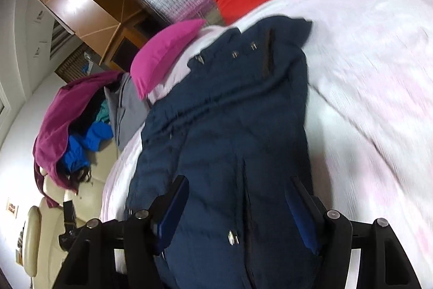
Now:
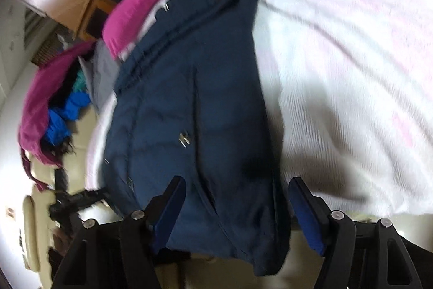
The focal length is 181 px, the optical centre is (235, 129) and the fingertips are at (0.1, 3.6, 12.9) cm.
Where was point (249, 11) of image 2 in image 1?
[302, 102]
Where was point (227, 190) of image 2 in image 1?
[272, 285]
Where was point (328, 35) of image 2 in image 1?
[382, 153]
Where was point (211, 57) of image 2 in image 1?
[262, 154]
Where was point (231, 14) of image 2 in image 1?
[283, 101]
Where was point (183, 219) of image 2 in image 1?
out of view
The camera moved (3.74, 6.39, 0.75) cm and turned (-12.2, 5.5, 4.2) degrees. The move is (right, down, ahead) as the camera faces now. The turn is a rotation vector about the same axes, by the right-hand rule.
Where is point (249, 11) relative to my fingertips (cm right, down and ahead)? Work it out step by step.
In image 1: (302, 102)
Lens distortion: too large to triangulate
Depth ≈ 17.6 cm
Right of the camera ≈ 1.6 cm
Down from the camera ≈ -13.5 cm
From the fingertips = (right, down, depth) - fingertips = (1.6, -13.5, 17.6) - (0.1, 3.6, 12.9) = (1.5, -17.1, 4.7) cm
Is that point where the fingertips would close? no
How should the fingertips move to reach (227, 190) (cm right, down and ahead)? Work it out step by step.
In image 1: (272, 285)
Lens distortion: too large to triangulate
Depth ≈ 13.7 cm
Right of the camera ≈ -0.6 cm
Down from the camera ≈ 4.8 cm
From the fingertips = (right, down, depth) - fingertips = (-0.6, 4.8, 13.7) - (0.1, 3.6, 12.9) = (-0.7, 1.2, 0.8) cm
Is that point where the fingertips would close? maybe
